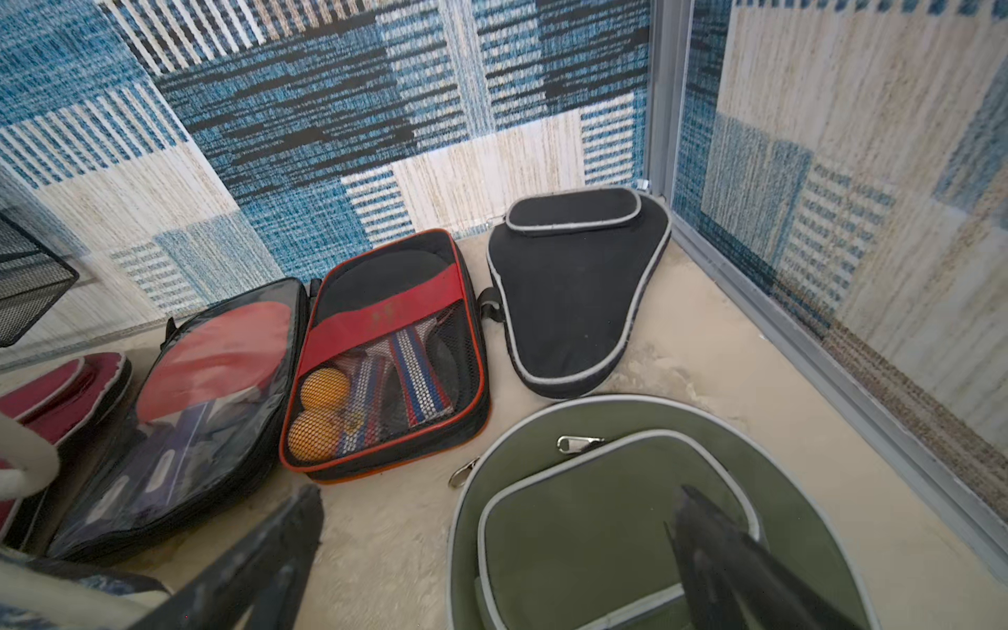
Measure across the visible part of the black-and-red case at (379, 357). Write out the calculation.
Real size ≈ 17.7 cm
Edge pixels: (294, 386), (479, 325)
Size in the image = √((479 - 294)² + (386 - 325)²) = 195 px
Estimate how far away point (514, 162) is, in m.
0.491
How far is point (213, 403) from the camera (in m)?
0.351
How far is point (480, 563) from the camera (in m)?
0.189
